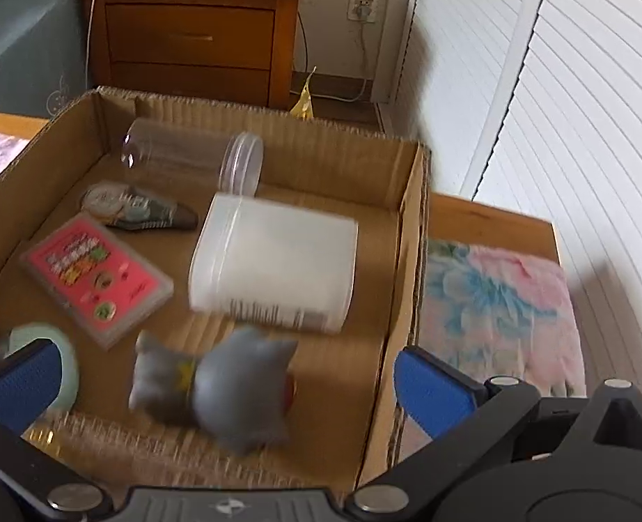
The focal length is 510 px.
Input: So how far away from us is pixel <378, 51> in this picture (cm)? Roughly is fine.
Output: It's 146 centimeters away.
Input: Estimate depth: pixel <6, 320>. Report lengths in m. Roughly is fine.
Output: Estimated at 0.26 meters.
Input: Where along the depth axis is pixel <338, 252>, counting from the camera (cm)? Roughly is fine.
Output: Its depth is about 27 centimeters.
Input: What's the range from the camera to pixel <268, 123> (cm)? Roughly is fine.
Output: Close to 34 centimeters.
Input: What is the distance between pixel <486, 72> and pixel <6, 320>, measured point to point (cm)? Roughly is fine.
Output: The distance is about 82 centimeters.
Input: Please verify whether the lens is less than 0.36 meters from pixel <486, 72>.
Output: No
